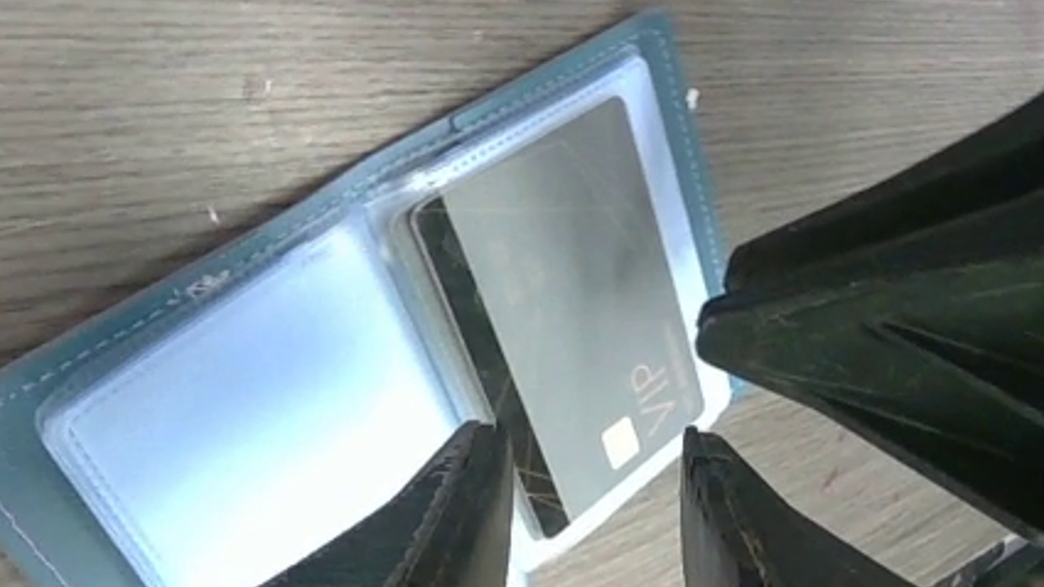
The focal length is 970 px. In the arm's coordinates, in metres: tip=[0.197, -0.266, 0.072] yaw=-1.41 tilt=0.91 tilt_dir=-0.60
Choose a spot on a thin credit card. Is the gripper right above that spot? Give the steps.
Thin credit card: at (544, 241)
Going straight down, the gripper lands at: (423, 378)
Error right in the image ≈ 0.029 m
Error up in the image ≈ 0.023 m
Image right, in the arm's axes = (cos(yaw), sin(yaw)) = (cos(-1.41), sin(-1.41)) = (0.160, -0.987)
Image up, in the arm's axes = (-sin(yaw), cos(yaw)) = (0.987, 0.160)
Move = error right × image right + error up × image up = 0.029 × (0.160, -0.987) + 0.023 × (0.987, 0.160) = (0.027, -0.025) m
Goal = tip + move = (0.197, -0.266) + (0.027, -0.025) = (0.224, -0.291) m
Distance to move = √(0.027² + (-0.025)²) = 0.037 m
Lined up (within 0.02 m)? 0.037 ≥ 0.02, so no
